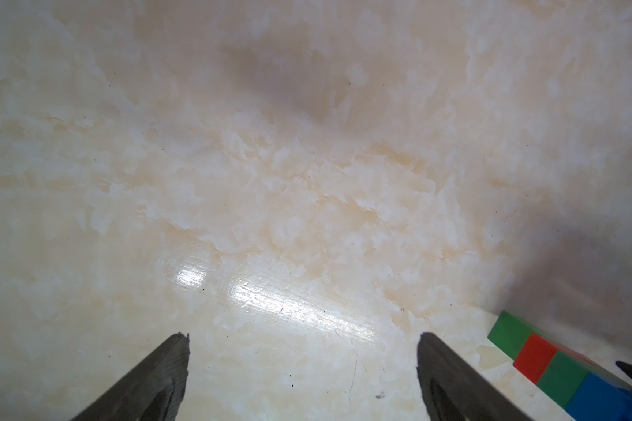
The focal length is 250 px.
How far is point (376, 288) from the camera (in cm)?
22.1
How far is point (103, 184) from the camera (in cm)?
17.8
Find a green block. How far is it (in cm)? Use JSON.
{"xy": [564, 375], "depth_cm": 17.7}
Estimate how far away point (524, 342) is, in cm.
21.1
